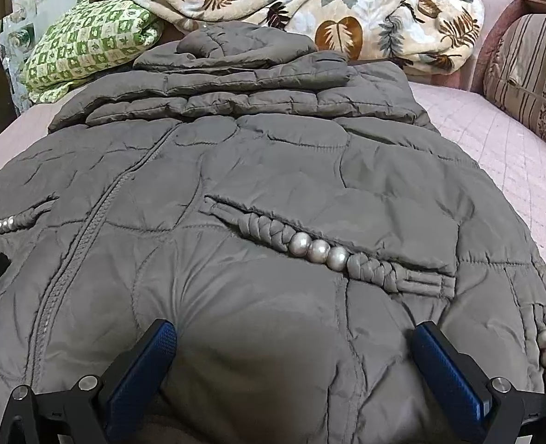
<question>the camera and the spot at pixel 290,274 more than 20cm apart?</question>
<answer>no</answer>
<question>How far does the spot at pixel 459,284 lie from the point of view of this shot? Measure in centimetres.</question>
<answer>10.9</answer>
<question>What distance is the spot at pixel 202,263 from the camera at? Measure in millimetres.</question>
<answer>124</answer>
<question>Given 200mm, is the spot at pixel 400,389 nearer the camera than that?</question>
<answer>yes</answer>
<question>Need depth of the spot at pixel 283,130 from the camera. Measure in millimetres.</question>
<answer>224</answer>
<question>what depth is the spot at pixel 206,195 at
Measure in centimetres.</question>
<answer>15.7</answer>
